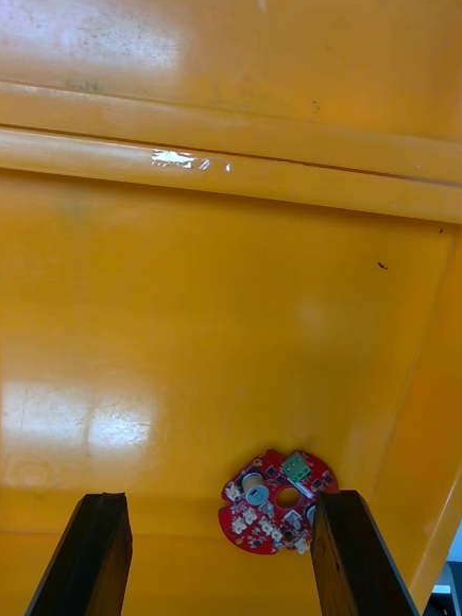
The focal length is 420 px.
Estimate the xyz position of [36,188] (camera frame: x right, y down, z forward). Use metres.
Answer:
(-0.105, -0.065, 0.223)

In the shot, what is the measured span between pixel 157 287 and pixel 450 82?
0.20 m

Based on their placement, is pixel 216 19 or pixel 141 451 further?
pixel 141 451

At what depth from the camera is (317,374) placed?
27.9 cm

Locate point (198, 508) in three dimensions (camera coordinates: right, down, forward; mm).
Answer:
(-25, 151, 314)

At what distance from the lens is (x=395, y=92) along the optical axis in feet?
0.72

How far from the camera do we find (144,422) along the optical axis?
0.28m

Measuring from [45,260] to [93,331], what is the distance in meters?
0.05

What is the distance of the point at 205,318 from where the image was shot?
25.8cm

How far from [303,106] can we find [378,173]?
0.238 feet

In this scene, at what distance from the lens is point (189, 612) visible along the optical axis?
11.22 inches

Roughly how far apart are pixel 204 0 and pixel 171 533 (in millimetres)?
348

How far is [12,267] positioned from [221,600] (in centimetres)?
26.7

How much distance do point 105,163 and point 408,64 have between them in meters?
0.17

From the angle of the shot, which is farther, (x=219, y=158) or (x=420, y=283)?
(x=420, y=283)

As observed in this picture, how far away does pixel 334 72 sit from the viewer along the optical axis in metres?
0.21

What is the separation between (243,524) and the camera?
302 mm

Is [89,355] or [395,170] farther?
[89,355]

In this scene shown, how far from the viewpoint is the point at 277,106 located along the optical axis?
0.22 meters

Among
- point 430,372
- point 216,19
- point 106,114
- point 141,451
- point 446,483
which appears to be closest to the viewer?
point 106,114

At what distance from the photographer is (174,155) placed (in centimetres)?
16.4

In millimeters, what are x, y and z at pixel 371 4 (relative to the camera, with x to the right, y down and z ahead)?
(69, -150, 205)

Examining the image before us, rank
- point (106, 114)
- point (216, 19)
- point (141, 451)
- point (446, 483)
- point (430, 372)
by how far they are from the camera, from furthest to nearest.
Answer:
point (141, 451)
point (430, 372)
point (446, 483)
point (216, 19)
point (106, 114)
